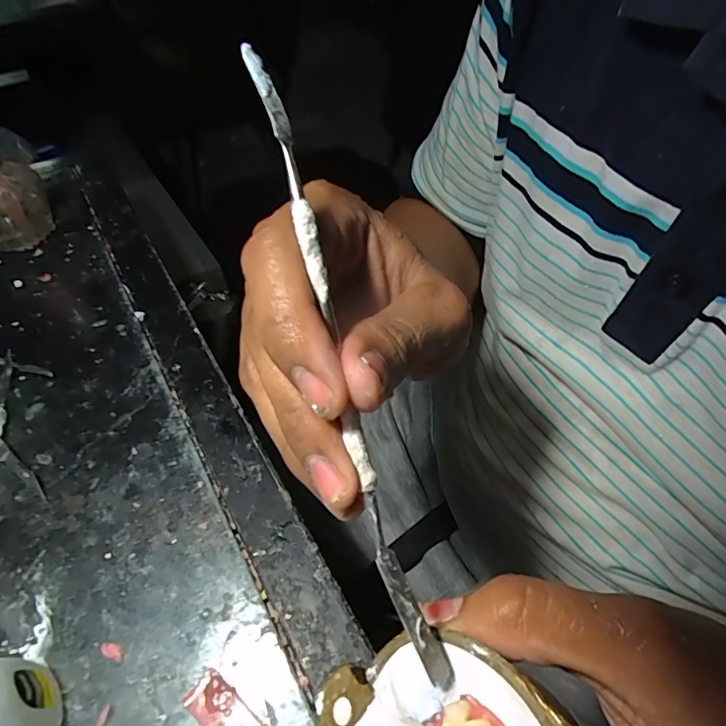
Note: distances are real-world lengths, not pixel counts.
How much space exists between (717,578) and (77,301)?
0.464m

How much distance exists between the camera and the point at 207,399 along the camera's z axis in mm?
314

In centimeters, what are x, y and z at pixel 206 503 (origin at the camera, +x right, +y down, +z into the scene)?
(-9.0, 8.0, 26.9)

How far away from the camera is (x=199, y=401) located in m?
0.313

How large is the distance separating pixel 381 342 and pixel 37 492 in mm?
246

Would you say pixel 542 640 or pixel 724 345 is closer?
pixel 542 640

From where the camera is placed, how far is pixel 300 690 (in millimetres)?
215

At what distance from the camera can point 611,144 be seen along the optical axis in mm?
220

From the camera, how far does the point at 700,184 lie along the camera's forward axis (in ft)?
0.610

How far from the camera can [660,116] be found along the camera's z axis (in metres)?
0.199

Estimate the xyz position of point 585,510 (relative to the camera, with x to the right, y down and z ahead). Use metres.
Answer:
(0.133, 0.089, 0.282)

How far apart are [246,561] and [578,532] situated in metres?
0.192

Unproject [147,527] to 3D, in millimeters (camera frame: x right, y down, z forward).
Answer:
(-119, 91, 261)

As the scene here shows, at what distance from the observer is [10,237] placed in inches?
15.70

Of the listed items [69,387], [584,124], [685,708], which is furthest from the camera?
[69,387]

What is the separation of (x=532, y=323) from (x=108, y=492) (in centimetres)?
27.6

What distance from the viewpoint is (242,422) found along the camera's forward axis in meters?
0.305

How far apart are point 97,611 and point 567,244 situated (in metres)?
0.307

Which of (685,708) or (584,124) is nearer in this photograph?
(685,708)

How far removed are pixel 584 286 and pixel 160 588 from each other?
0.274m

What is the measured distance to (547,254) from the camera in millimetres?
267

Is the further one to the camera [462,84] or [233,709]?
[462,84]

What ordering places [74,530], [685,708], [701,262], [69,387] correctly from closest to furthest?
[685,708] < [701,262] < [74,530] < [69,387]
